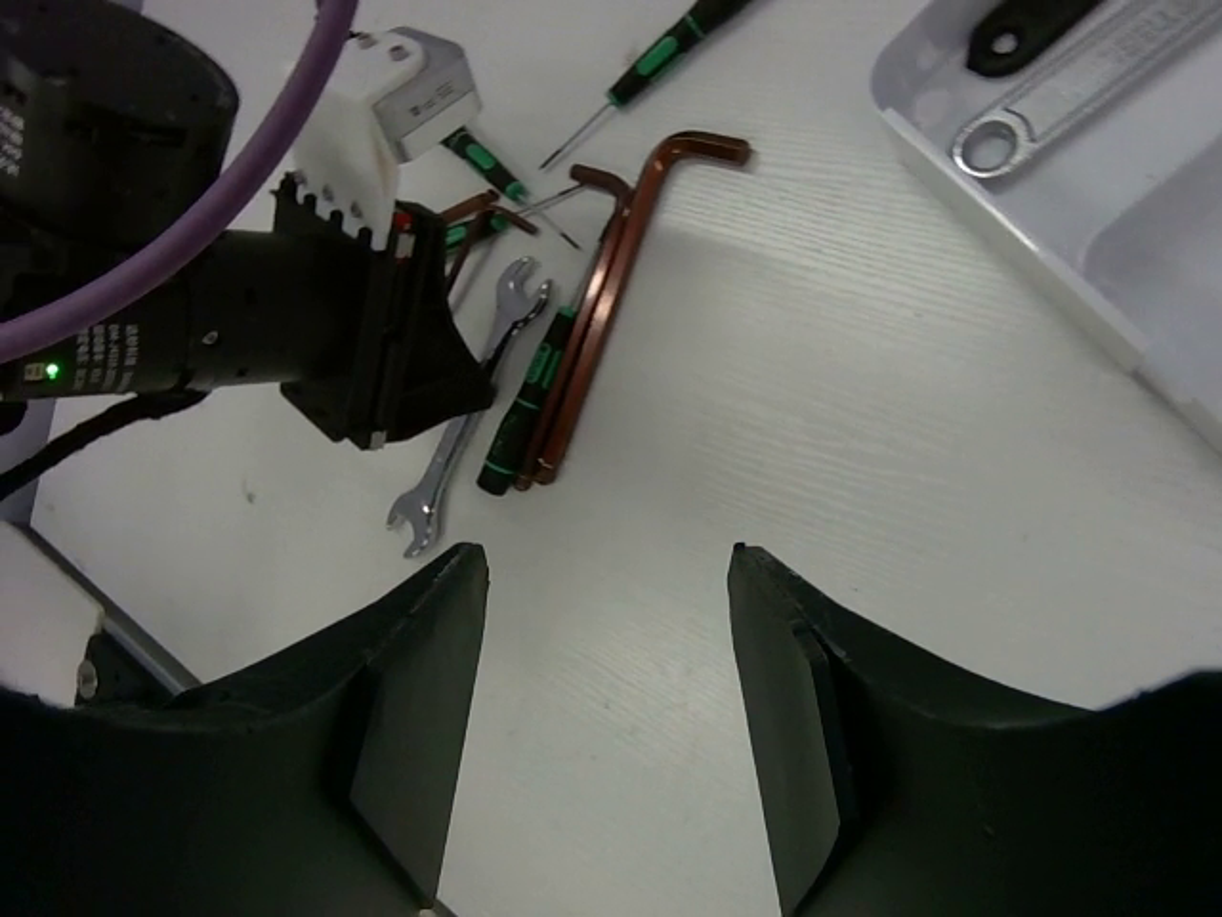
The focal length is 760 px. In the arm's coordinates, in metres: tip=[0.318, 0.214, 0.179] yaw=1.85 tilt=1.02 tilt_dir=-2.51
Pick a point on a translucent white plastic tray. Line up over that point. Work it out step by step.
Translucent white plastic tray: pixel (1110, 220)
Spot straight below the gripper: (831, 534)
Offset right in the image ≈ 0.098 m
Offset up in the image ≈ 0.107 m
Image right, in the arm's axes = (cos(yaw), sin(yaw)) = (cos(1.85), sin(1.85)) = (-0.276, 0.961)
Image up, in the arm's axes = (-sin(yaw), cos(yaw)) = (-0.961, -0.276)
Move = offset right × image right + offset up × image up = 0.098 × (-0.276, 0.961) + 0.107 × (-0.961, -0.276) = (-0.130, 0.065) m
New position = tip + move = (0.318, 0.214) + (-0.130, 0.065) = (0.188, 0.279) m
Length of the move = √((-0.130)² + 0.065²) = 0.145 m
Lined up before the move (within 0.02 m)? 0.145 ≥ 0.02, so no
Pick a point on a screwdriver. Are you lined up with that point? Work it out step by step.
Screwdriver: pixel (659, 56)
Spot straight below the gripper: (831, 534)
Offset right in the image ≈ -0.066 m
Offset up in the image ≈ 0.213 m
Image right, in the arm's axes = (cos(yaw), sin(yaw)) = (cos(1.85), sin(1.85)) = (-0.276, 0.961)
Image up, in the arm's axes = (-sin(yaw), cos(yaw)) = (-0.961, -0.276)
Move = offset right × image right + offset up × image up = -0.066 × (-0.276, 0.961) + 0.213 × (-0.961, -0.276) = (-0.186, -0.122) m
New position = tip + move = (0.318, 0.214) + (-0.186, -0.122) = (0.132, 0.092) m
Length of the move = √((-0.186)² + (-0.122)²) = 0.222 m
Lined up (within 0.02 m)? 0.222 ≥ 0.02, so no
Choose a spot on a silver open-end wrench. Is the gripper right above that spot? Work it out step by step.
Silver open-end wrench: pixel (417, 507)
Spot straight below the gripper: (831, 534)
Offset right in the image ≈ -0.221 m
Offset up in the image ≈ 0.013 m
Image right, in the arm's axes = (cos(yaw), sin(yaw)) = (cos(1.85), sin(1.85)) = (-0.276, 0.961)
Image up, in the arm's axes = (-sin(yaw), cos(yaw)) = (-0.961, -0.276)
Move = offset right × image right + offset up × image up = -0.221 × (-0.276, 0.961) + 0.013 × (-0.961, -0.276) = (0.049, -0.216) m
New position = tip + move = (0.318, 0.214) + (0.049, -0.216) = (0.367, -0.002) m
Length of the move = √(0.049² + (-0.216)²) = 0.221 m
Lined up (within 0.02 m)? 0.221 ≥ 0.02, so no
